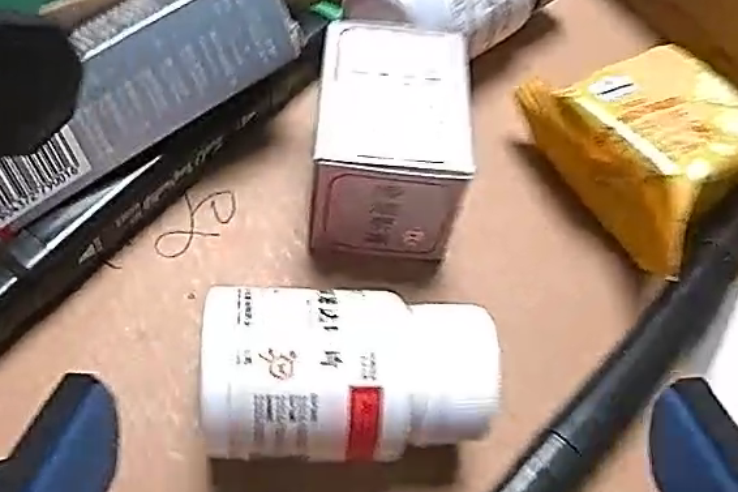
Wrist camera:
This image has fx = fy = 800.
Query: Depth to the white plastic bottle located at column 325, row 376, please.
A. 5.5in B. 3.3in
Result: A
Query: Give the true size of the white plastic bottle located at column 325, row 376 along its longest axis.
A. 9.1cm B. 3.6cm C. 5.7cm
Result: C
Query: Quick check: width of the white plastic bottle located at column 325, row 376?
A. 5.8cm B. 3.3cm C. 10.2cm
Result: B
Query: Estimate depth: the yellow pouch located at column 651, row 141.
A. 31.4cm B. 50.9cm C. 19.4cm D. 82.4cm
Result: C
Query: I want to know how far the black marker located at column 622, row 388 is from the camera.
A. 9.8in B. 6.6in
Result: B
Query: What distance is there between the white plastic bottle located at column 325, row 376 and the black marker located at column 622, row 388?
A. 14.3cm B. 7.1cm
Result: B
